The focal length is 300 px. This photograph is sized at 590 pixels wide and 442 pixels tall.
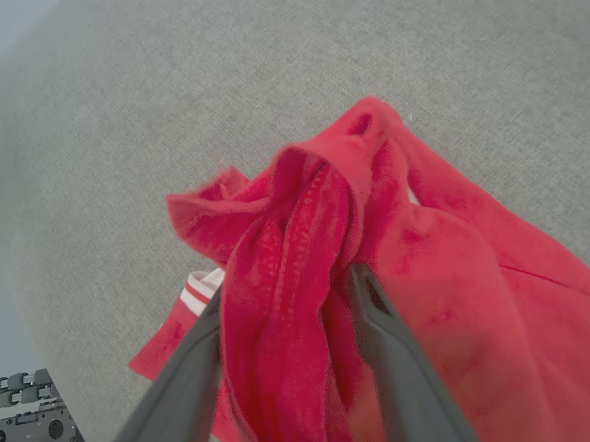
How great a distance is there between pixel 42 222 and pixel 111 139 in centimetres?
8.8

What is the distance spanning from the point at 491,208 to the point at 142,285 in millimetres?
212

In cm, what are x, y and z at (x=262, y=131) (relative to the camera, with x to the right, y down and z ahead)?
(-2.2, -6.3, 21.1)

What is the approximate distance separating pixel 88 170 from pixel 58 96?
0.317 feet

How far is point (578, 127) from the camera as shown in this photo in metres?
0.164

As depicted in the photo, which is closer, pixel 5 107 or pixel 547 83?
pixel 547 83

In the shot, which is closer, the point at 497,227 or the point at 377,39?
the point at 497,227

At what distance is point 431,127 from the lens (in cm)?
18.0

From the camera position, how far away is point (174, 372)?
0.068 meters

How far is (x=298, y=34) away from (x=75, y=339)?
0.274 meters

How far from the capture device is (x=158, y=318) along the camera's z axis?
0.186m

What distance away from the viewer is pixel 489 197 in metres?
0.158

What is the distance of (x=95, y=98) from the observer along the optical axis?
254mm

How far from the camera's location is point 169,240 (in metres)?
0.198

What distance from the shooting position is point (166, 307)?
18.6 cm

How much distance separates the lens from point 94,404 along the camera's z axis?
7.28 inches

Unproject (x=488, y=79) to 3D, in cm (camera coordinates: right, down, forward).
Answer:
(12.0, -8.8, 18.4)

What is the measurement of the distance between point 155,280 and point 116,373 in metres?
0.062

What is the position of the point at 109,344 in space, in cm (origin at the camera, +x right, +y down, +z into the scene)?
(-12.0, 8.0, 19.1)

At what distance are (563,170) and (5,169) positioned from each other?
0.424 metres
